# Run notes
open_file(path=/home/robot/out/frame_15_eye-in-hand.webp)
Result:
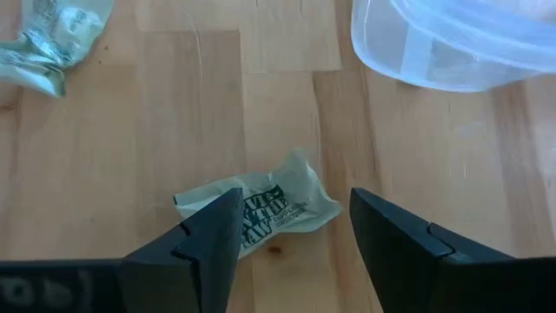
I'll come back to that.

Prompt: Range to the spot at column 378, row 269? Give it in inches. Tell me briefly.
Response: 3.5 inches.

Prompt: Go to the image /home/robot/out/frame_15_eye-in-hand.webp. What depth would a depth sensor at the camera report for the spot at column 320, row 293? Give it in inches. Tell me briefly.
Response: About 4.4 inches.

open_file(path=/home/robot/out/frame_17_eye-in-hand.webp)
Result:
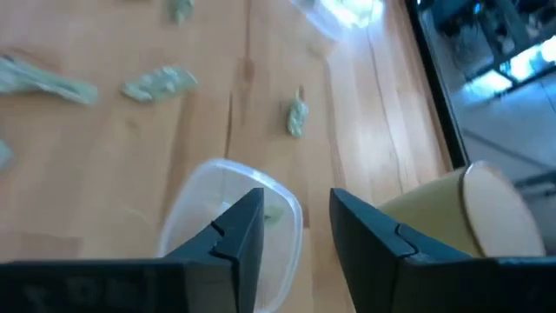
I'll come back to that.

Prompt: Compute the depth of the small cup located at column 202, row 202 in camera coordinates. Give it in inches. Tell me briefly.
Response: Somewhere near 8.5 inches.

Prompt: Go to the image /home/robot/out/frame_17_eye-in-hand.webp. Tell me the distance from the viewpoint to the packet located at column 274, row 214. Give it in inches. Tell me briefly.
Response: Its depth is about 8.0 inches.

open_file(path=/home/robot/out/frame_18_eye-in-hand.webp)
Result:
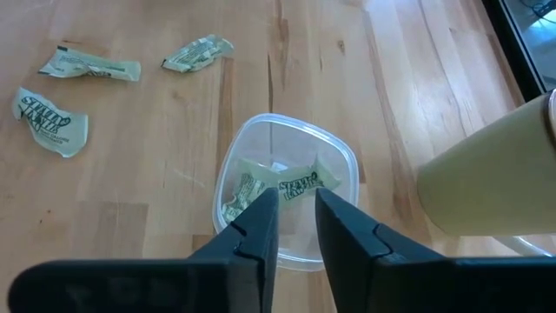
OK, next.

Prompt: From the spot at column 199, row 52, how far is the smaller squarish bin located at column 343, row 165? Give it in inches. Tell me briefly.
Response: ~6.2 inches

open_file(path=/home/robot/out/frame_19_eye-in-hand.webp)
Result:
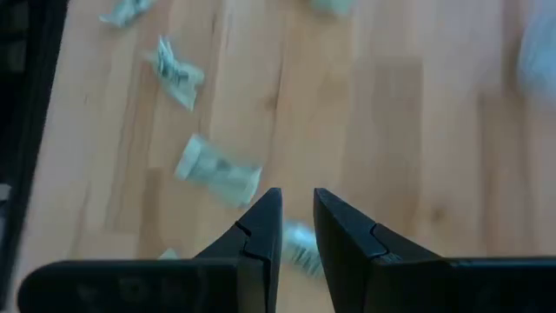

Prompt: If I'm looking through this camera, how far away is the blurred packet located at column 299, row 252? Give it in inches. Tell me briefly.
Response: That's 6.7 inches.

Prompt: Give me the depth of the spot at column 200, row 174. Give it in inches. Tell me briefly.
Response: The spot at column 200, row 174 sits about 7.4 inches away.

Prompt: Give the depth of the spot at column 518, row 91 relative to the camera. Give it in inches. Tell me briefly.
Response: The depth is 6.3 inches.

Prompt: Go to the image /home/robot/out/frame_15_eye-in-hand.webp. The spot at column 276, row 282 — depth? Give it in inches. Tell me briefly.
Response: It's roughly 4.4 inches from the lens.

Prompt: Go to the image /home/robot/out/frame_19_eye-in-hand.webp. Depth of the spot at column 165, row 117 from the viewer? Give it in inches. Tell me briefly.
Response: It's roughly 7.9 inches from the lens.

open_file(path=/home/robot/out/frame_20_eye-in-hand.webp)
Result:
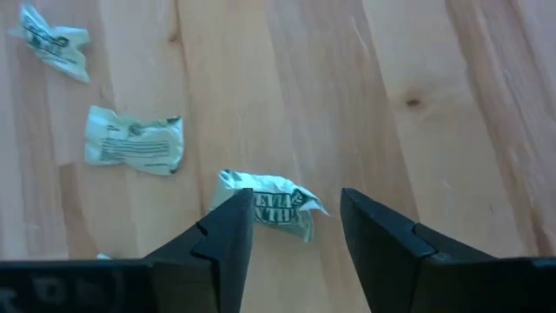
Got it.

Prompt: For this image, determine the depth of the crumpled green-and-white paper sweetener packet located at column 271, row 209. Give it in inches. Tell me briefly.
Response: About 4.8 inches.

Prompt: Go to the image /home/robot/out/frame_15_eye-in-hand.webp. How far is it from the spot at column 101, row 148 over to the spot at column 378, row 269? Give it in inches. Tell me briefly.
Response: ~4.4 inches

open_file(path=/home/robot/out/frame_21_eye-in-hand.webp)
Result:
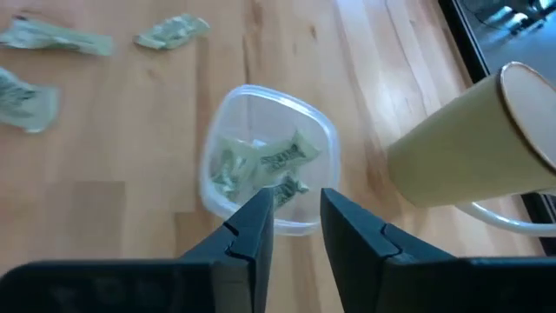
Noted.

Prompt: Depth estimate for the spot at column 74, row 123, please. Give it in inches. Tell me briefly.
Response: I'd estimate 7.3 inches.

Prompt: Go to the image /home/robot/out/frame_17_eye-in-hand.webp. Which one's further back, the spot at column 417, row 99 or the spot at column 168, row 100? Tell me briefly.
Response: It's the spot at column 417, row 99.

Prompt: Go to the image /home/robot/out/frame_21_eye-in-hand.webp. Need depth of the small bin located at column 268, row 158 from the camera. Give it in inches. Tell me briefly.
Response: It's 8.4 inches away.

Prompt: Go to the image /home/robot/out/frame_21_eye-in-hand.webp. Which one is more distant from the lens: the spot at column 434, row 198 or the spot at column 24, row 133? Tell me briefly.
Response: That's the spot at column 434, row 198.

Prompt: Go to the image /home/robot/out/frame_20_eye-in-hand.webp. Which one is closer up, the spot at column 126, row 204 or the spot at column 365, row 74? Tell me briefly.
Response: The spot at column 365, row 74 sits closer.

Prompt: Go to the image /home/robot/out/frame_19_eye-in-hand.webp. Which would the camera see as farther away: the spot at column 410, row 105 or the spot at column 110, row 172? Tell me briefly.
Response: The spot at column 110, row 172 is further away.

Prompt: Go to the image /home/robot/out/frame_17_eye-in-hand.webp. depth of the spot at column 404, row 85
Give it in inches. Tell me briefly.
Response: I'd estimate 18.0 inches.

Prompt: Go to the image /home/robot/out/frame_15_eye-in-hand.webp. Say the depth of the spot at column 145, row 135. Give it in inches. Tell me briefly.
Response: Estimated at 4.5 inches.

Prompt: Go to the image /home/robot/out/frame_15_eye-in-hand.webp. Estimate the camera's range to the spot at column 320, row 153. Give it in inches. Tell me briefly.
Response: 4.7 inches, roughly.

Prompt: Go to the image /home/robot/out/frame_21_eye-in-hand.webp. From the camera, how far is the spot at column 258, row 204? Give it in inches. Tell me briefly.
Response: Looks like 3.5 inches.

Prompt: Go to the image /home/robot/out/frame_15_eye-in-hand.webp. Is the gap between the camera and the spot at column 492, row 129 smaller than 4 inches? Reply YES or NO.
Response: NO

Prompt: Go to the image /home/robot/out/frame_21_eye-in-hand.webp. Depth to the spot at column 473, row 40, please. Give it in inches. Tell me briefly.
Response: 17.2 inches.

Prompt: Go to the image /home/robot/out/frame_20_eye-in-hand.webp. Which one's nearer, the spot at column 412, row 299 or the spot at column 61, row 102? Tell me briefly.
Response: Looks like the spot at column 412, row 299.

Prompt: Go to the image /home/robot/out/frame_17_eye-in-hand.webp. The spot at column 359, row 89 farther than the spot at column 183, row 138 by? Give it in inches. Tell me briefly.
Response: 6.0 inches behind.

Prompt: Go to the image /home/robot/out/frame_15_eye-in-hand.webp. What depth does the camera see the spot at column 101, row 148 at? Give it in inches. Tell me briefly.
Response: I'd say 4.4 inches.

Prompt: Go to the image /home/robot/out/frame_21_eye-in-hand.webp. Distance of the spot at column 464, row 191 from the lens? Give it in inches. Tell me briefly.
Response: Close to 9.1 inches.

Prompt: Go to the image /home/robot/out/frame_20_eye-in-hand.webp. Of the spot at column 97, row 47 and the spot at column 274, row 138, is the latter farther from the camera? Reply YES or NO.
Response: NO

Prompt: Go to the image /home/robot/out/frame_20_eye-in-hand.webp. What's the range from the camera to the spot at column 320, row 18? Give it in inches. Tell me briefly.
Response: The camera is 5.1 inches from the spot at column 320, row 18.

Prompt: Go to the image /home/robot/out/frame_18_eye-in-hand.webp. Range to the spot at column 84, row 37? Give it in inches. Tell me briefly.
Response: The spot at column 84, row 37 sits about 8.7 inches away.

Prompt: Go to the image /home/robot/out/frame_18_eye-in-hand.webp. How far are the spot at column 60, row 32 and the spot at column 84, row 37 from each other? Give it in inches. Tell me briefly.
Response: Somewhere around 0.6 inches.

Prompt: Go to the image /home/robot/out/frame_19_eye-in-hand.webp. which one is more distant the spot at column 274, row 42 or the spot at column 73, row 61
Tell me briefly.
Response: The spot at column 73, row 61.

